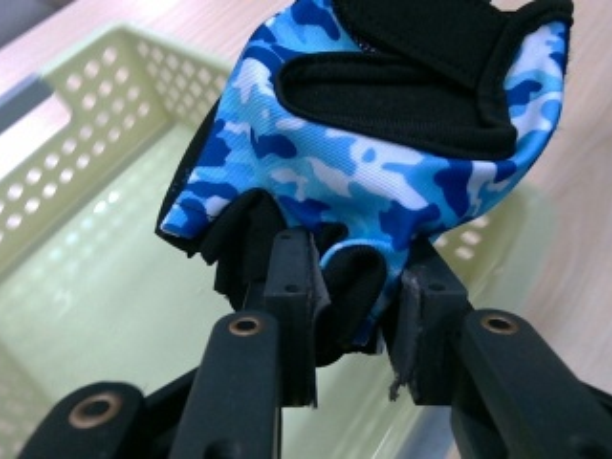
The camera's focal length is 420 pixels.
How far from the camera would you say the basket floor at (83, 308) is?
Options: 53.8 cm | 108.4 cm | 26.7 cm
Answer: 26.7 cm
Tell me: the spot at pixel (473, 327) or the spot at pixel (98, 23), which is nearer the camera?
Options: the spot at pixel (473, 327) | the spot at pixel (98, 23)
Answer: the spot at pixel (473, 327)
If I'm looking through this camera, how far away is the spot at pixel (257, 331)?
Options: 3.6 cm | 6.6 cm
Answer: 6.6 cm
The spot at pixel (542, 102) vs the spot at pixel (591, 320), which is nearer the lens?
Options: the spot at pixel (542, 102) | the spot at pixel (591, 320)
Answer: the spot at pixel (542, 102)
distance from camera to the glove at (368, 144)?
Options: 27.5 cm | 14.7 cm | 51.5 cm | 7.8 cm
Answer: 7.8 cm
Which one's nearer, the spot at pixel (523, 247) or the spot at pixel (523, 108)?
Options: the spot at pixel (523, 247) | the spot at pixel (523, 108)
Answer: the spot at pixel (523, 108)
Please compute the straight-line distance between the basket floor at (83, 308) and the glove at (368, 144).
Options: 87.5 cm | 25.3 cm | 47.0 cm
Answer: 25.3 cm
